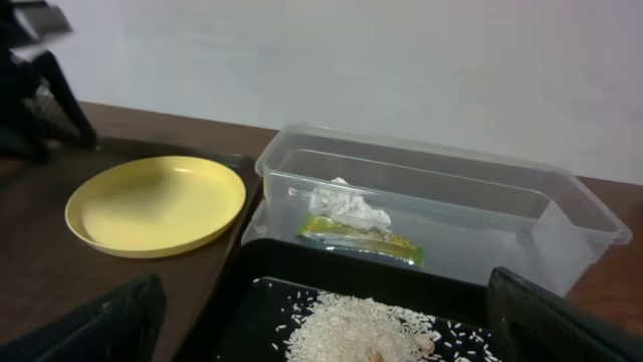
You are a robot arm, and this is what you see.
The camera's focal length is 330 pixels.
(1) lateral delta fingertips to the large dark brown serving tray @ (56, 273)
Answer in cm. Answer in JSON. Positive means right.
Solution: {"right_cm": -23.7}
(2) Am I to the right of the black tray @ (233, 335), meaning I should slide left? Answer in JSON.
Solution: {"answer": true}
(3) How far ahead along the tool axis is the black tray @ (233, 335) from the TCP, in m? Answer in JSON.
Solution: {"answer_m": 0.111}
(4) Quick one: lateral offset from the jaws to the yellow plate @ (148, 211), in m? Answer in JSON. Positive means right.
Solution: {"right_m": -0.195}
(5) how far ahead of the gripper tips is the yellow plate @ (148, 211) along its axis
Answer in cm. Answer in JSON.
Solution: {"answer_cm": 24.6}
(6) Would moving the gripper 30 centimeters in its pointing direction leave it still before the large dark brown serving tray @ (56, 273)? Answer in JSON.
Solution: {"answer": false}
